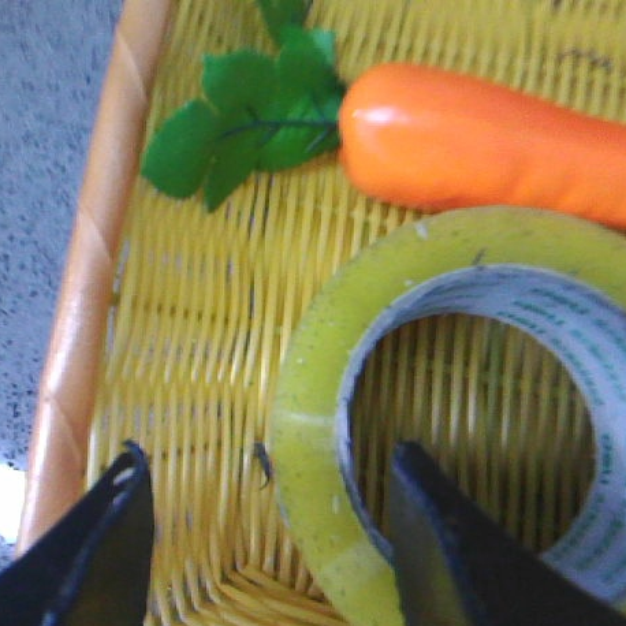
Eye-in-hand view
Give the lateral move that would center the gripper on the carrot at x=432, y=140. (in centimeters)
Close to 5 centimeters to the right.
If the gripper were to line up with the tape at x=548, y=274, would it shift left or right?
Hmm, right.
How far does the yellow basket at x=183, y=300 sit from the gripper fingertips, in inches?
roughly 3 inches
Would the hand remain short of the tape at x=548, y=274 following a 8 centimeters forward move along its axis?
No
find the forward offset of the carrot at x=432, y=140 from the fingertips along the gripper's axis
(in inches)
That'd be 4 inches.
